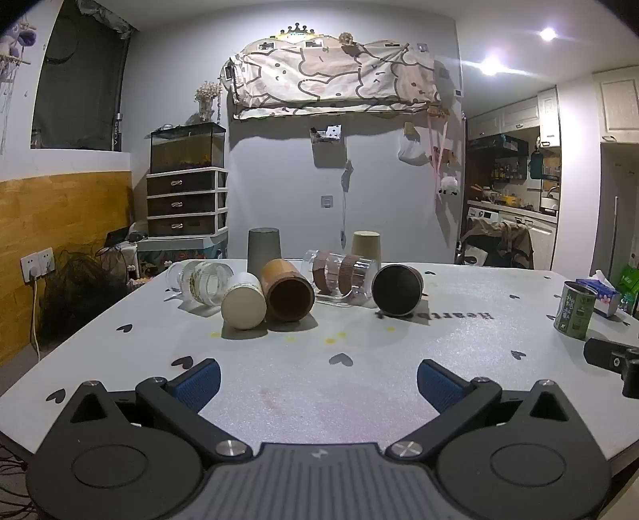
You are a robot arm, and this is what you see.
is the spot at pixel 231,137 nearer to camera compared to the spot at pixel 369,233
(yes/no)
no

The spot at pixel 309,301 is how far from the camera, in inches? Just the number.
17.4

distance the spot at pixel 417,180 and the spot at pixel 234,389
(Unit: inches) Just the number.
50.2

Does the gap between the lens and the spot at pixel 234,389 exceed 20 in? (yes/no)
no

Is the spot at pixel 417,180 farther from the camera than the spot at pixel 495,203? (yes/no)
no

Estimate the camera's range to the spot at pixel 83,299. (Unit: inches) Just the number.
28.9

How far off is the spot at pixel 495,203 from the spot at pixel 83,299, in inches? Just the number.
134.2

